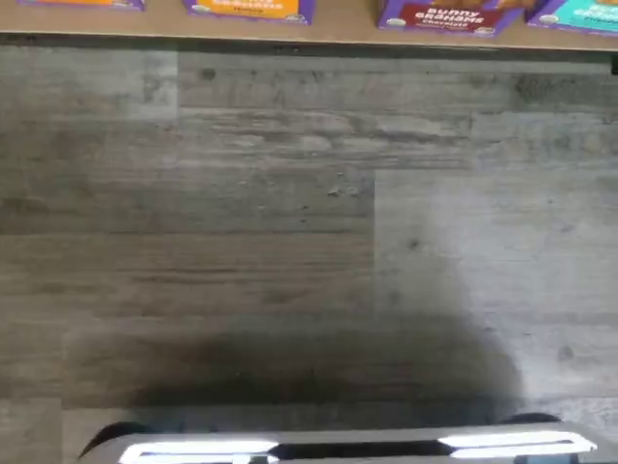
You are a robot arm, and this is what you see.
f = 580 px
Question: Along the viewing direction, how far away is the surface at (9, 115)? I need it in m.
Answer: 0.712

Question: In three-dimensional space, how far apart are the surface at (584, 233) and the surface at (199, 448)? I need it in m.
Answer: 0.565

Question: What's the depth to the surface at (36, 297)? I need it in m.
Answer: 0.719

